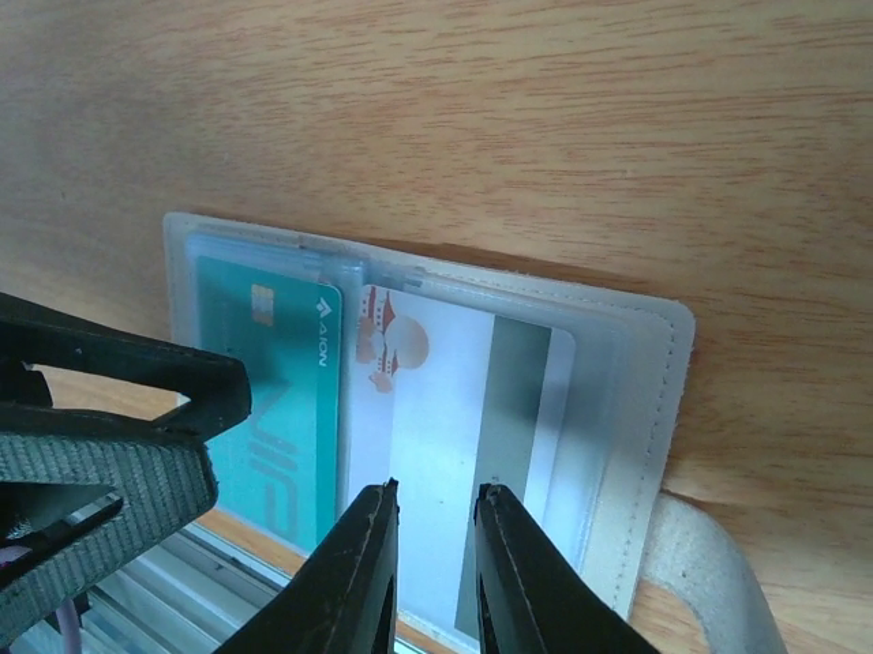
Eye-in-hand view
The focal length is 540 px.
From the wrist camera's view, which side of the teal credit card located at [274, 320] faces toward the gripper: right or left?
Right
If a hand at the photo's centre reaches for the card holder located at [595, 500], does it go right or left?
Right
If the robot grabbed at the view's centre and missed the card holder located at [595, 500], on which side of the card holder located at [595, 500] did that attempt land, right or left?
Left
